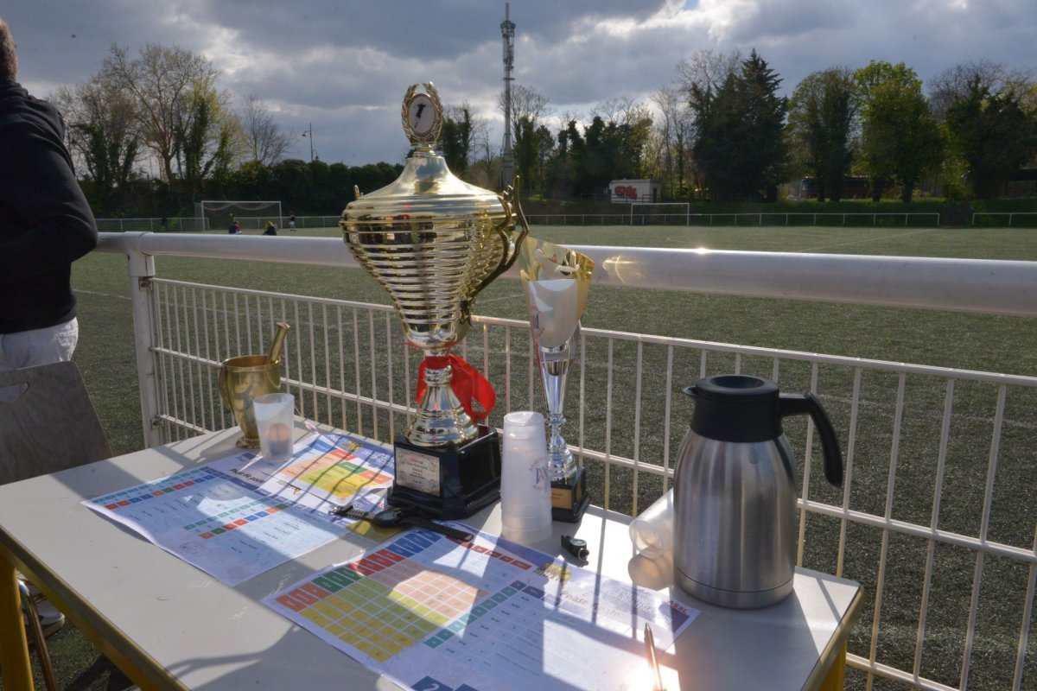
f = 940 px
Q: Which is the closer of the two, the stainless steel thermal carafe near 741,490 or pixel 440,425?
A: The stainless steel thermal carafe near 741,490
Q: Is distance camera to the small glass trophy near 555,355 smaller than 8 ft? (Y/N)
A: Y
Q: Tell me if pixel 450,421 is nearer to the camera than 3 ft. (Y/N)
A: N
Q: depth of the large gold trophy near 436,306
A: 4.7 ft
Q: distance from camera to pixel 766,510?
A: 3.6 ft
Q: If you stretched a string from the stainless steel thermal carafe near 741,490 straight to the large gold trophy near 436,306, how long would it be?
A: 1.8 ft
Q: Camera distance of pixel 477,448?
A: 4.8 ft
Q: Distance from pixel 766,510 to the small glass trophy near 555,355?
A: 1.3 ft
